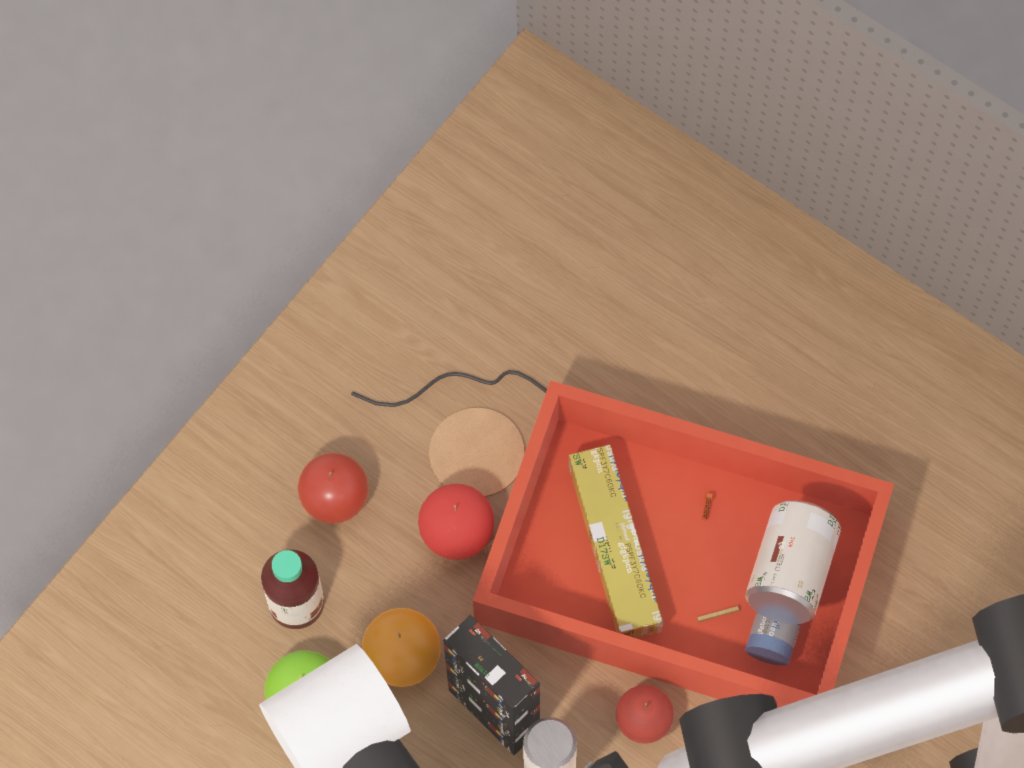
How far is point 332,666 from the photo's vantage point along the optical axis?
257.3 centimetres

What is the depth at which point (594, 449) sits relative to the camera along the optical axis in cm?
297.7

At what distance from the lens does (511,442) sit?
9.906 ft

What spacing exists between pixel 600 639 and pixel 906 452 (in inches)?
16.39

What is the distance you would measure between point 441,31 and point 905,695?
7.189ft

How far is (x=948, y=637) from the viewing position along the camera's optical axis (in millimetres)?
2935

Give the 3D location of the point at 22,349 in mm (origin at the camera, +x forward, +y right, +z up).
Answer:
(4058, -715, 50)

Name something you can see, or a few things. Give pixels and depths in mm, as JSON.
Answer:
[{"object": "bottle", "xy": [292, 589], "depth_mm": 2853}]

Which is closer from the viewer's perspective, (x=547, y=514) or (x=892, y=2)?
(x=547, y=514)

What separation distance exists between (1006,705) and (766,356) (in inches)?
35.86

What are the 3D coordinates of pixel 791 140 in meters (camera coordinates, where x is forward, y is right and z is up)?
(3.007, 0.302, 0.264)

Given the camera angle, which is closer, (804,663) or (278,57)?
(804,663)

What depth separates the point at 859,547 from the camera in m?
2.971

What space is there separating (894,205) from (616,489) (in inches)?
16.74

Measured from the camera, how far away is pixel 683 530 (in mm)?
2980

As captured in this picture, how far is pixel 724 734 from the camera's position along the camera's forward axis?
232.6 cm

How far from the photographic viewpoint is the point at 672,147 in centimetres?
315.9

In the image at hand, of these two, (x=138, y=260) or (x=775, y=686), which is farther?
(x=138, y=260)
